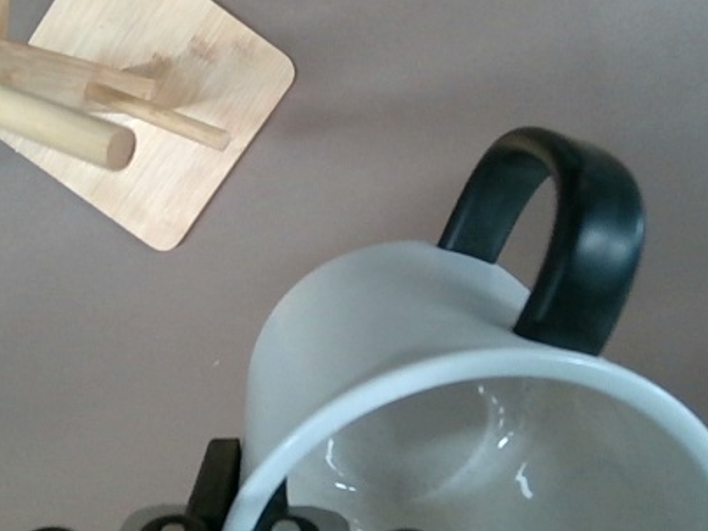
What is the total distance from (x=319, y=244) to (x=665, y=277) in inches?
9.63

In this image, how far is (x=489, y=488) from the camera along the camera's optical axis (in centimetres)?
19.0

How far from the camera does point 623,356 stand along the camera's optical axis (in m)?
0.511

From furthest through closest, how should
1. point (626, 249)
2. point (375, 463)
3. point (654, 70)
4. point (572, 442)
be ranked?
point (654, 70), point (375, 463), point (572, 442), point (626, 249)

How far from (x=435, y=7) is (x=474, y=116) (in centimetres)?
7.7

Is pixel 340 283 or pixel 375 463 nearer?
pixel 340 283

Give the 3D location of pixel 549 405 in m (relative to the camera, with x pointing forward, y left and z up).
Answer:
(0.179, -0.049, -0.035)

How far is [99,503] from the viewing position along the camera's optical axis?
0.515 meters

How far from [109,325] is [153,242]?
7.4 cm

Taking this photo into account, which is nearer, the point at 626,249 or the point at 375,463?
the point at 626,249

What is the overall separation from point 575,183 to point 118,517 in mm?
507

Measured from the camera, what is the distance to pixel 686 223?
0.493 metres

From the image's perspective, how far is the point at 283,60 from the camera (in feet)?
1.474

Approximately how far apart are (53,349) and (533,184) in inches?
17.26

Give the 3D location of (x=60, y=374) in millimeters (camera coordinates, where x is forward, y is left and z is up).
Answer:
(494, 221, -82)

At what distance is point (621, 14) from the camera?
0.463 m

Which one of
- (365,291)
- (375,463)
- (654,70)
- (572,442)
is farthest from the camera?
(654,70)

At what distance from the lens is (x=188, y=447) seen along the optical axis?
20.06 inches

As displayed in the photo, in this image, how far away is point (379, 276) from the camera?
0.151 metres

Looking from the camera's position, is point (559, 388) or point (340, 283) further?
point (559, 388)

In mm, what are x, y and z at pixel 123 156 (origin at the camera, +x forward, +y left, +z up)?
(150, 53, 25)

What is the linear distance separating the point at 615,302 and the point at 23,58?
0.766ft

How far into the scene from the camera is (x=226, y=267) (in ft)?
1.586
